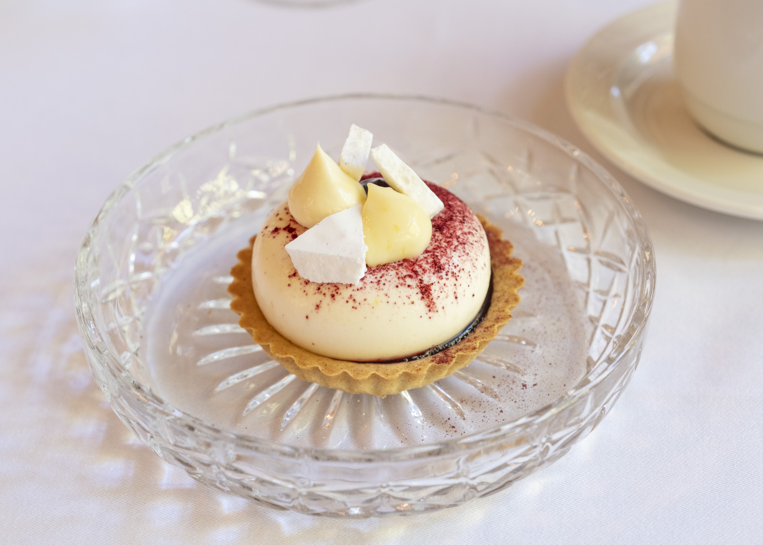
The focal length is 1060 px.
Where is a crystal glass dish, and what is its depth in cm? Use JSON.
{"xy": [349, 433], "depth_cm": 29.1}
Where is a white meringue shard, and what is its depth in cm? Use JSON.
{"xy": [332, 249], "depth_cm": 28.2}
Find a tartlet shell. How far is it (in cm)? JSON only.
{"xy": [381, 372], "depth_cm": 28.9}
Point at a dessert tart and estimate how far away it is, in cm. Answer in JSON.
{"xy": [372, 276], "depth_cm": 29.0}
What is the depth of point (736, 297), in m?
0.33
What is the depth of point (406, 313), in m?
0.29
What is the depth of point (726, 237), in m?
0.35
